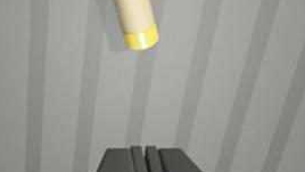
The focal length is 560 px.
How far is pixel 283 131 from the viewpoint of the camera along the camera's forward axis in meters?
0.349

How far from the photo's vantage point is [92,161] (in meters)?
0.340

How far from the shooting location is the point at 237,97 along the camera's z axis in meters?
0.331

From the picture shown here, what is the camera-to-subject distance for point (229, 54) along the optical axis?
316mm

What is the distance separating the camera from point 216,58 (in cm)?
31.6
